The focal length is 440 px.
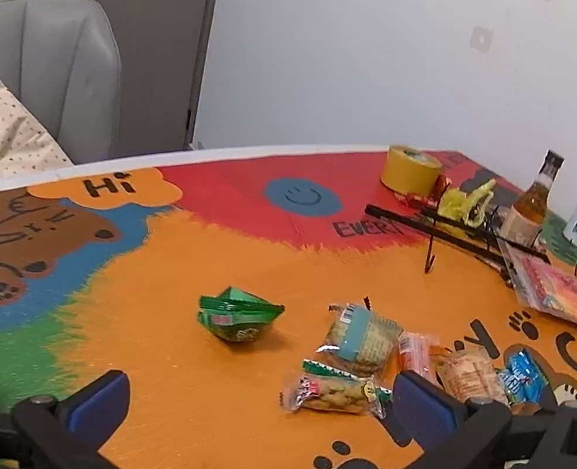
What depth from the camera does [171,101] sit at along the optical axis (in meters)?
1.968

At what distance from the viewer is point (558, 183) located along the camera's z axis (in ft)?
2.519

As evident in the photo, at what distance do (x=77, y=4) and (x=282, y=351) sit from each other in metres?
0.938

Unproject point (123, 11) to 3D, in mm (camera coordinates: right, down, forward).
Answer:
(-677, -959, 1579)

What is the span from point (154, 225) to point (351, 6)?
105.3 cm

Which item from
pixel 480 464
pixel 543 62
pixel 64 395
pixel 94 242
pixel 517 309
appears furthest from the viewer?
pixel 543 62

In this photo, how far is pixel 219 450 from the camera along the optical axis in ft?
0.744

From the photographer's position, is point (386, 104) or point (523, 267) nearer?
point (523, 267)

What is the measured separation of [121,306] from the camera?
303 millimetres

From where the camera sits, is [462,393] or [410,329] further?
[410,329]

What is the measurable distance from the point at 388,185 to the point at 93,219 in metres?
0.393

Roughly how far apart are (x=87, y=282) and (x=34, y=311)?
0.051m

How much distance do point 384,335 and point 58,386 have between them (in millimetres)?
230

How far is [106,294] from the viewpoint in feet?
1.011

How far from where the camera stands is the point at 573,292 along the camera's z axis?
1.467 feet

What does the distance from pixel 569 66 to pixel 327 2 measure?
0.785 metres

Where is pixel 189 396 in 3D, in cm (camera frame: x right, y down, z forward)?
(-6.1, 10.0, 25.3)

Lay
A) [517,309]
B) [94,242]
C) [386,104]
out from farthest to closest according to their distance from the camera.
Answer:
[386,104] → [517,309] → [94,242]

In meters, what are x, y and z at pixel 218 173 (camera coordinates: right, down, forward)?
(-0.084, -0.074, 0.518)

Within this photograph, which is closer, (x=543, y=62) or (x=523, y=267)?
(x=523, y=267)

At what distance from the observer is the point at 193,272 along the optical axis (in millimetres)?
356

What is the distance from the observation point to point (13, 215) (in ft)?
1.188

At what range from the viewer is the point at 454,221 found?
531mm
